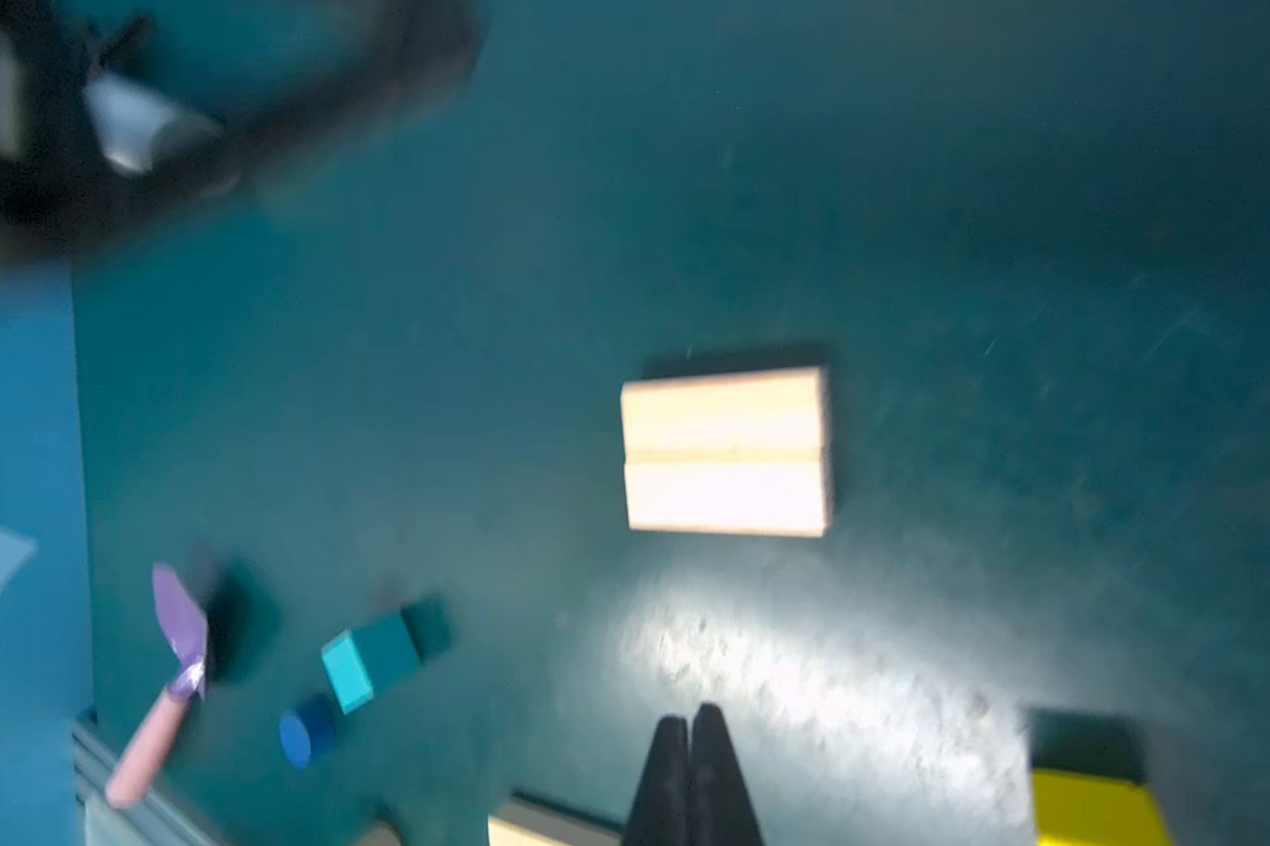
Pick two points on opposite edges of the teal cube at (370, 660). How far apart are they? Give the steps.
Actual span ≈ 3.1 cm
Edge pixels: (357, 629), (384, 690)
Span in pixels = sqrt((384 - 357)^2 + (690 - 629)^2) = 67 px
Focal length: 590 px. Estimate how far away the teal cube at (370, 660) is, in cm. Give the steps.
Depth = focal length * actual span / span in pixels = 590 * 3.1 / 67 = 27.3 cm
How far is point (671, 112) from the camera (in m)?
0.22
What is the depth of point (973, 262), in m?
0.18
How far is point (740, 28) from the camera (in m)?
0.20
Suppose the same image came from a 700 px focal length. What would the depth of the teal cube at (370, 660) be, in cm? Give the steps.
Depth = focal length * actual span / span in pixels = 700 * 3.1 / 67 = 32.4 cm
